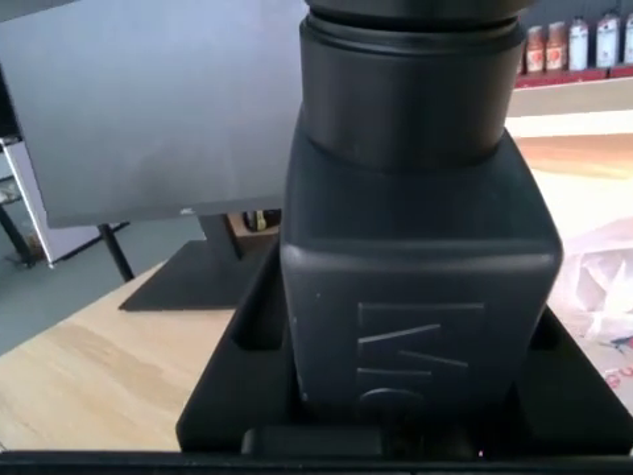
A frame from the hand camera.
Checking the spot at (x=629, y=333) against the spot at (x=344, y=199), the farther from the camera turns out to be the spot at (x=629, y=333).
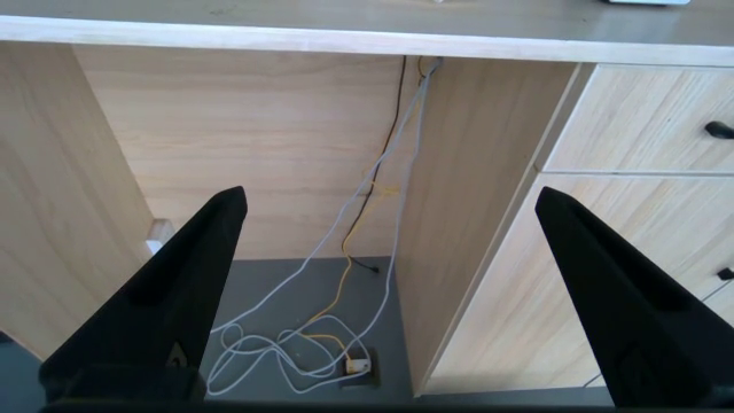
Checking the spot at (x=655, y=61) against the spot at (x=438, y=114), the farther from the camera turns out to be the spot at (x=438, y=114).
